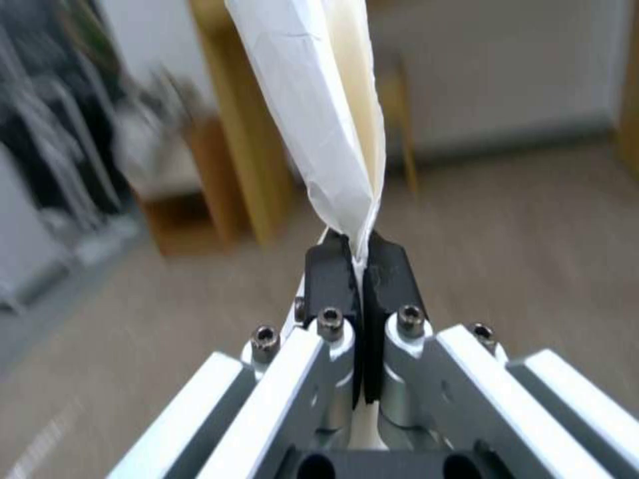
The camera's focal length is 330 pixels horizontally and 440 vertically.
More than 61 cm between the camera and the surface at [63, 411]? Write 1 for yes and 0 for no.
1
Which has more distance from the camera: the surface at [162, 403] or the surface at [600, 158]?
surface at [600, 158]
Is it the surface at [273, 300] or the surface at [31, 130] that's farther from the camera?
surface at [31, 130]
